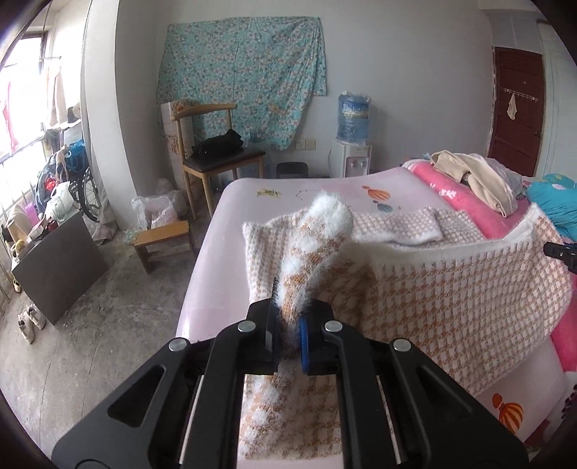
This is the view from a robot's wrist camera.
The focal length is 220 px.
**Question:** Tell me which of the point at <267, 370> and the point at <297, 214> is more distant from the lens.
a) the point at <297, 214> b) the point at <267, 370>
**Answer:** a)

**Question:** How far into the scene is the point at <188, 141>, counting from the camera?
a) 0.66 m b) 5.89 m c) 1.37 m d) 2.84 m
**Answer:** c)

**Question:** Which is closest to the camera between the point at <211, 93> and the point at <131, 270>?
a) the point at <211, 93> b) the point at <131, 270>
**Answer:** b)

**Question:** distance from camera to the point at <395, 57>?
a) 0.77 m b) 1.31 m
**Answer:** b)

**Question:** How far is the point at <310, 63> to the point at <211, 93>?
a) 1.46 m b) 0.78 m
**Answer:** b)

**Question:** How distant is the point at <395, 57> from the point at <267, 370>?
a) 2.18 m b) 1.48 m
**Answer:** a)

